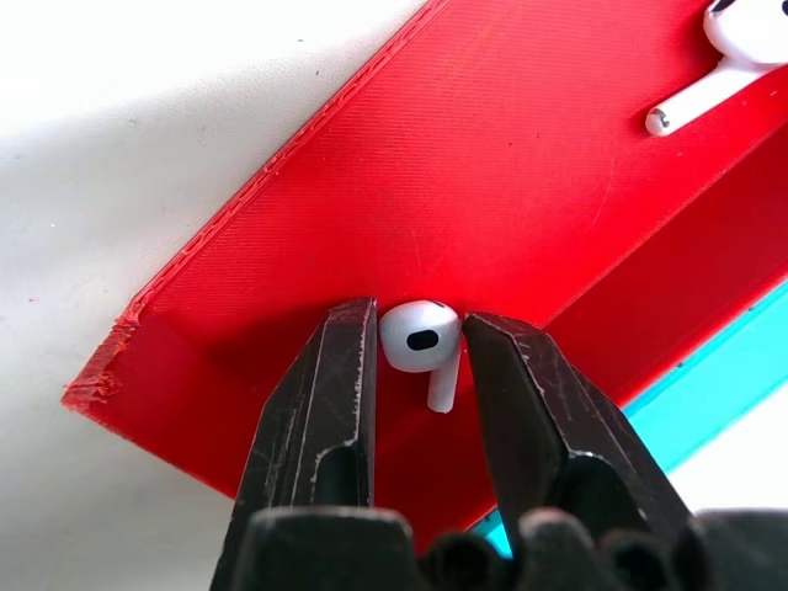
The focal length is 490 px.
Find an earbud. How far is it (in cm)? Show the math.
Pixel: (420, 331)
Edge pixels: (386, 354), (458, 357)
Size in pixels = √((458 - 386)² + (357 - 354)²) = 72 px
True size ≈ 1.5 cm
Distance = focal length · true size / size in pixels = 490 · 1.5 / 72 = 10.2 cm
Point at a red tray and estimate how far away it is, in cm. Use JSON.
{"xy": [483, 172], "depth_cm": 9.8}
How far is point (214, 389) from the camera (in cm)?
9.7
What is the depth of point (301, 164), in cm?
9.0
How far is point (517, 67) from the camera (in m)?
0.090
